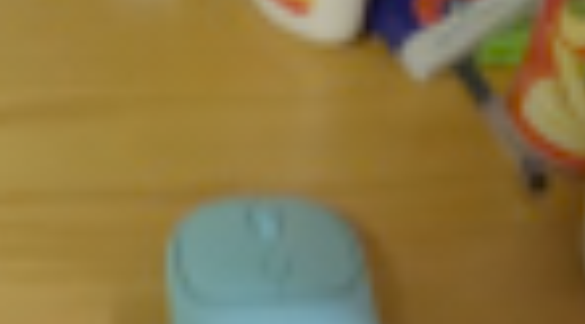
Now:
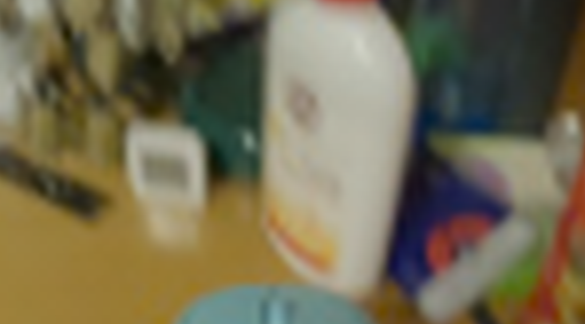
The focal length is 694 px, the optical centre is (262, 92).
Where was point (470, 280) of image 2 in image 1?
[459, 34]
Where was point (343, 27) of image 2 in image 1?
out of view
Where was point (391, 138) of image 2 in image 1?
out of view
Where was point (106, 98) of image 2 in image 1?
out of view
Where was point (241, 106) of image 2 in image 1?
out of view
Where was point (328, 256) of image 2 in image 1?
out of view
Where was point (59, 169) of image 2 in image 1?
out of view
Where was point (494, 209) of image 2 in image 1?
out of view
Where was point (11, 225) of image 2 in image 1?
out of view
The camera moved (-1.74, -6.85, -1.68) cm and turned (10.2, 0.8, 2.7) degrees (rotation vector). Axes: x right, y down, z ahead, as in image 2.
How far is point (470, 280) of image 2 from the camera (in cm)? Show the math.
In image 1: (459, 34)
Lens distortion: too large to triangulate
Estimated depth ≈ 32.2 cm
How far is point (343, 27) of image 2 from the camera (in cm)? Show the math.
In image 1: out of view, so can't triangulate
Estimated depth ≈ 27.6 cm
